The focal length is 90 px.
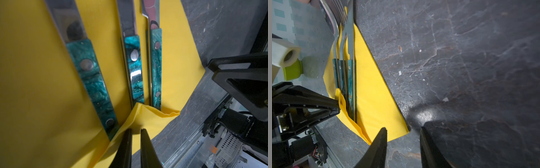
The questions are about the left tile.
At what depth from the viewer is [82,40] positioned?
0.162 feet

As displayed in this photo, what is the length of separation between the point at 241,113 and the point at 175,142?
25.6cm

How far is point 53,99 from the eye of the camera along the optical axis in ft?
0.189

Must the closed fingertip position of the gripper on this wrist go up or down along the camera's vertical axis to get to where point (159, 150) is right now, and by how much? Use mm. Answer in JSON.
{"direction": "down", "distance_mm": 69}

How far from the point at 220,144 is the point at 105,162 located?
0.847 m

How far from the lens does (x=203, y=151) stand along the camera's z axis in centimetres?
42.0

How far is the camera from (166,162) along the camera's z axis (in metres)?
0.208

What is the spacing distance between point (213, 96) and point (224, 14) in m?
0.186

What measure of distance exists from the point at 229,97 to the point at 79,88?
0.441 m

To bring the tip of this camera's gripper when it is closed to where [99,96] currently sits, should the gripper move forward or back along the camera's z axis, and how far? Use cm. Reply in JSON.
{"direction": "back", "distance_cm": 3.0}

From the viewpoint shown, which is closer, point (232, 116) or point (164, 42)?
point (164, 42)

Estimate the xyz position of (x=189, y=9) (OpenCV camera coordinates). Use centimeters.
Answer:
(5.6, -7.0, 9.9)

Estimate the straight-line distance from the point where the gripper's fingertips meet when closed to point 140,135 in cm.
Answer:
1.1

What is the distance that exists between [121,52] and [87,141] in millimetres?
75

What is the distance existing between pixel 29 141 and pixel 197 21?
0.600 feet

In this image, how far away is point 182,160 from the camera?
27.2 cm

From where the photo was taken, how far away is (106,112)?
0.234 feet

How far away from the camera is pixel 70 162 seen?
7.7cm

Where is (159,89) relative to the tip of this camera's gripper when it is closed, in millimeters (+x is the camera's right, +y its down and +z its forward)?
(25, -43, 4)

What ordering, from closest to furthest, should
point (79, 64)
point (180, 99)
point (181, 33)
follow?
point (79, 64) → point (181, 33) → point (180, 99)

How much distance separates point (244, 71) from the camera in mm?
116

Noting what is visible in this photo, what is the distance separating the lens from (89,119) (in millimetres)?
75

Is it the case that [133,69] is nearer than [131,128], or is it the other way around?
[133,69]

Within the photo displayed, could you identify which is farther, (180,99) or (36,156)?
(180,99)

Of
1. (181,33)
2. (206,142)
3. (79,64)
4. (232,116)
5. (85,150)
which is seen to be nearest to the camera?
(79,64)

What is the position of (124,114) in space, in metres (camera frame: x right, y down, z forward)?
(-0.011, 0.029, 0.089)

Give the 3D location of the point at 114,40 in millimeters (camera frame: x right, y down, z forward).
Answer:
(-15, -26, 65)
